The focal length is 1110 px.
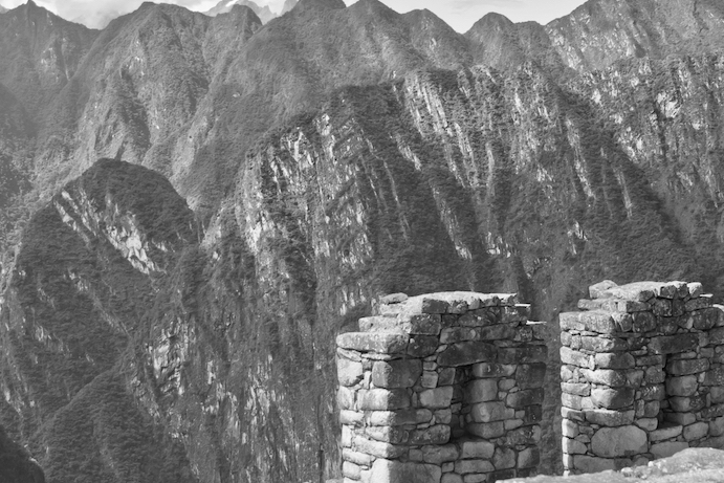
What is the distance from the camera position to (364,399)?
11536mm

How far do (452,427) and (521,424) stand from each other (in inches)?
30.0

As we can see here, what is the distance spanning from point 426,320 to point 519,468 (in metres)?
1.92

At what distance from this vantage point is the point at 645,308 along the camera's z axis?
42.4 feet

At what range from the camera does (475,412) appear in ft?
38.6

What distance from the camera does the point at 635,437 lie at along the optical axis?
1269cm

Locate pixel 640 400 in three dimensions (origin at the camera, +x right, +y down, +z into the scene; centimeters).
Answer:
(322, 183, 1283)

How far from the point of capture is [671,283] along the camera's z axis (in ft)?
45.0

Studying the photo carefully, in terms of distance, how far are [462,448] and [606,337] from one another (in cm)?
230

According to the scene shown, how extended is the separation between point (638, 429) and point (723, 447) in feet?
6.58

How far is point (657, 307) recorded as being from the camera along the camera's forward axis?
13072mm

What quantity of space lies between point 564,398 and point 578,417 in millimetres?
901

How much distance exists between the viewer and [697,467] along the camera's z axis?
6.93 m

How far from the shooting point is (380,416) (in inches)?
446

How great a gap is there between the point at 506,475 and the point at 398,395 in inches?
58.9

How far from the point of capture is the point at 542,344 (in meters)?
12.3

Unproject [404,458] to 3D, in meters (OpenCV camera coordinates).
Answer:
(0.44, 2.16, 11.28)

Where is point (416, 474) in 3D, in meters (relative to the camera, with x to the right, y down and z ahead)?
(0.55, 2.32, 11.30)
